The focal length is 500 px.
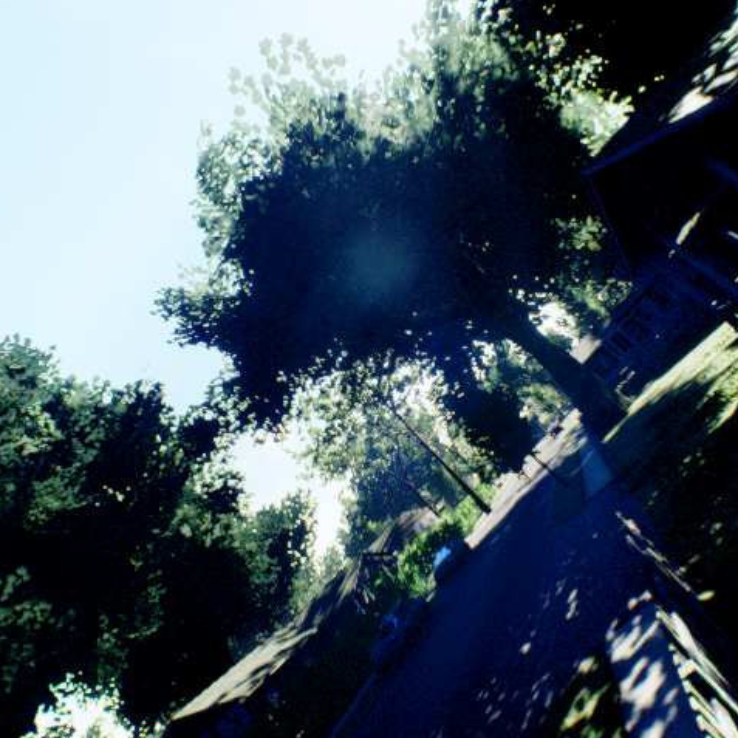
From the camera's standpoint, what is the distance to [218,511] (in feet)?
108

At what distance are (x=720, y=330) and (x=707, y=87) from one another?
77.1ft

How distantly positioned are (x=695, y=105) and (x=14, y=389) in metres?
28.5

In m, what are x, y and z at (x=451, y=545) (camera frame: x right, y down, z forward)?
(5.53, 11.63, 33.66)

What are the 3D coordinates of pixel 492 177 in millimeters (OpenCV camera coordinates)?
(6546, -10192, 25368)

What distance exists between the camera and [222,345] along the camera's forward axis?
34.2 metres

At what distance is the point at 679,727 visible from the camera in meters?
5.13

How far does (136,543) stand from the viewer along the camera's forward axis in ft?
102

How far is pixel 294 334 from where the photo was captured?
31.4 m

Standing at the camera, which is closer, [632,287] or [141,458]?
[141,458]

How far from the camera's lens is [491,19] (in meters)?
18.1

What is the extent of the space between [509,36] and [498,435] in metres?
19.4

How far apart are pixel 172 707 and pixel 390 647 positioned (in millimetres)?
46243

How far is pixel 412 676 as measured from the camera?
1767 centimetres

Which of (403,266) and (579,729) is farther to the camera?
(403,266)

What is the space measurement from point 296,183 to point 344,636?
2354cm

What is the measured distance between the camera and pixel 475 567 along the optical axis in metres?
27.2

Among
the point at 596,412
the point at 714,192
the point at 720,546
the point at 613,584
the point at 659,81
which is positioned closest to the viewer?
the point at 720,546

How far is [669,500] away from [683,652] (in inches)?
328

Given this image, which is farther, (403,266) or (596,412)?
(596,412)

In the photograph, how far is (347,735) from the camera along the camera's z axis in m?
17.8

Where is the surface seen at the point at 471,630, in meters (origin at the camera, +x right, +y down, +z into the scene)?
(3.27, 8.24, 16.17)

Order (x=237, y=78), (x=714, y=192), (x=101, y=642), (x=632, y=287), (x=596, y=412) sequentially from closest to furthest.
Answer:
(x=714, y=192) → (x=237, y=78) → (x=596, y=412) → (x=101, y=642) → (x=632, y=287)
